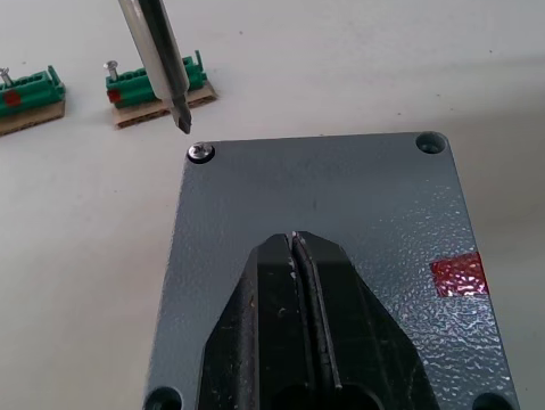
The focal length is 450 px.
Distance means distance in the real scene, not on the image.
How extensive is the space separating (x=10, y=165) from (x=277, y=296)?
0.615 ft

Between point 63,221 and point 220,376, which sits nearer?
point 220,376

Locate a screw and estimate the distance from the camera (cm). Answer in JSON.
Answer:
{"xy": [203, 152], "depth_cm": 12.7}

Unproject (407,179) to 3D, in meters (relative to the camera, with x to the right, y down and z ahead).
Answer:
(0.035, -0.007, 0.117)

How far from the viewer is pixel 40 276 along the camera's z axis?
0.169 metres

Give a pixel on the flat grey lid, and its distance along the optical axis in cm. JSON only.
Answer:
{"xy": [339, 186], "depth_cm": 11.7}

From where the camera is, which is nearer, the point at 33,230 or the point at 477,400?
the point at 477,400

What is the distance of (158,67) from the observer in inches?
4.47

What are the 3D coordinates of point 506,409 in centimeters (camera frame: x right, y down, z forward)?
(4.6, 4.0, 8.8)

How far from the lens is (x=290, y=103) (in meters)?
0.216

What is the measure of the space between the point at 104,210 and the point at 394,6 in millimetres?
192

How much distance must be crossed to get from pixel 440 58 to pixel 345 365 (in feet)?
0.673

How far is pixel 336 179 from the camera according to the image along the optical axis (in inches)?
4.65

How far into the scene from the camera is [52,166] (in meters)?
0.205

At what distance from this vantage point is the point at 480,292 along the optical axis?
103 mm

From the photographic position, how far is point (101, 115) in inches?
8.77

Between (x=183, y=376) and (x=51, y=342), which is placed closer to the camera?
(x=183, y=376)

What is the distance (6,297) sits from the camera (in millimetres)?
164

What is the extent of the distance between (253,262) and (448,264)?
48mm
